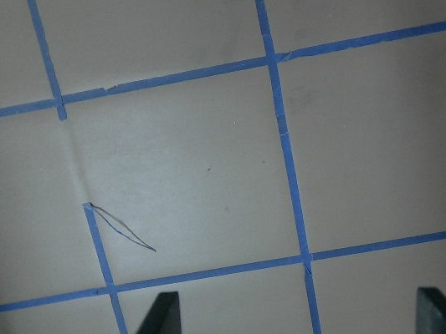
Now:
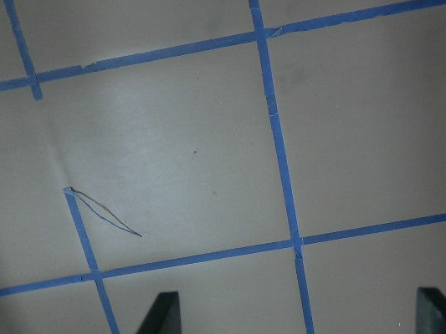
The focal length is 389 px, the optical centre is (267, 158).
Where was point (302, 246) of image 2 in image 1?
[311, 262]
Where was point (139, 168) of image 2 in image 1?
[155, 184]
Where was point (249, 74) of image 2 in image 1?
[261, 96]
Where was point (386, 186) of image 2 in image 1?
[392, 203]
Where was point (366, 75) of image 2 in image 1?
[371, 97]
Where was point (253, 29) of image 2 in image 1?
[264, 54]
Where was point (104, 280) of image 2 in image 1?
[118, 294]
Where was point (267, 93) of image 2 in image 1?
[277, 114]
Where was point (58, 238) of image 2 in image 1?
[76, 252]
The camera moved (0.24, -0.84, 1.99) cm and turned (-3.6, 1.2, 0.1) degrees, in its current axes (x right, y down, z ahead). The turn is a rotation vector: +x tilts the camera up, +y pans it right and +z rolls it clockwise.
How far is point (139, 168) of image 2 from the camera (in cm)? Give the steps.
In image 1: (155, 184)
Lens distortion: small
Without the rotation = (155, 184) rotated by (3.6, -1.2, -0.1) degrees = (146, 160)
Shift in y = 160 − 168 = -8 px, too small to triangulate
Depth ≈ 43.9 cm
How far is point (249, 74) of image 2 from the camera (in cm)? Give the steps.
In image 1: (261, 96)
Lens distortion: small
Without the rotation = (261, 96) rotated by (3.6, -1.2, -0.1) degrees = (253, 71)
Shift in x = 253 − 249 = 4 px, too small to triangulate
Depth ≈ 41.2 cm
